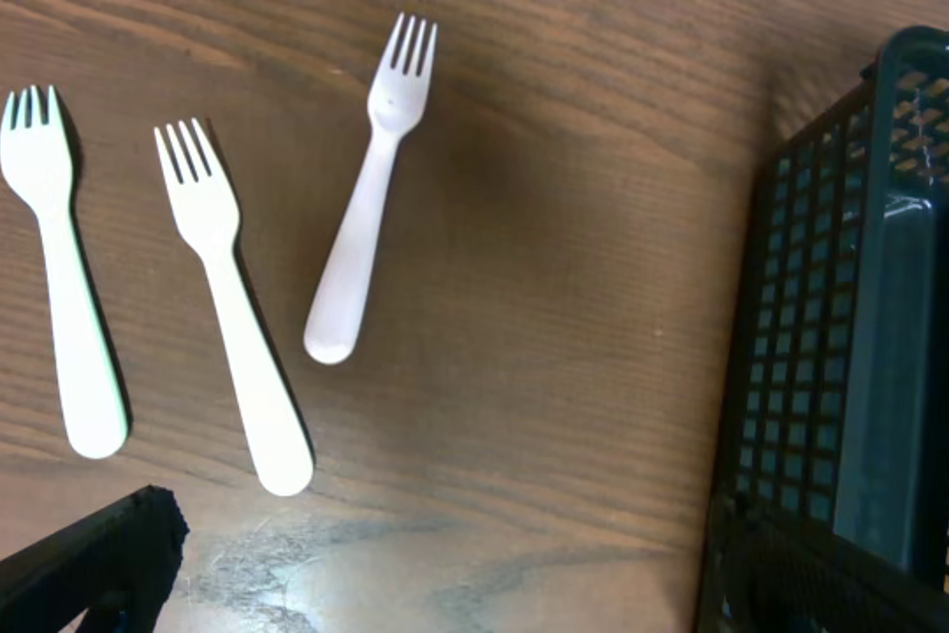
Depth to the black basket at (x=862, y=428), please. Measure in meters.

It's roughly 0.187 meters from the lens.

Relative to where the hand is now, is the black basket at (x=862, y=428) left or right?

I'm going with right.

